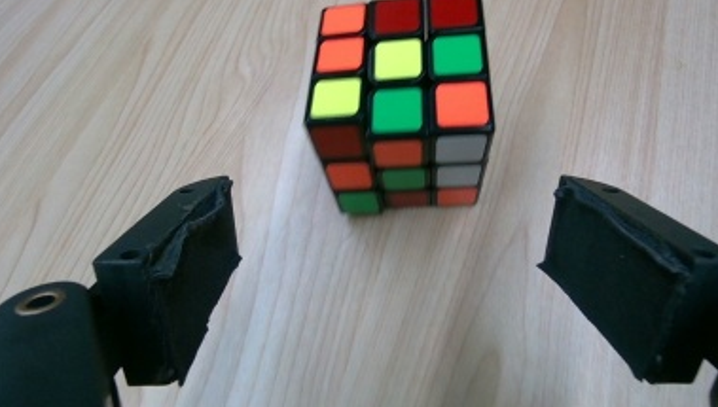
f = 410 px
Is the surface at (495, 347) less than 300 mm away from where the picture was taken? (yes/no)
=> yes
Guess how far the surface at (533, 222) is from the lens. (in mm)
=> 158 mm
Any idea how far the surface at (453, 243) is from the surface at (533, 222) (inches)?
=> 1.2 in
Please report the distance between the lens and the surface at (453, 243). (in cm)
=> 16.1 cm
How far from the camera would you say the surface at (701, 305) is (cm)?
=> 6.2 cm
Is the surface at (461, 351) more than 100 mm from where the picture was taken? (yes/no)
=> yes
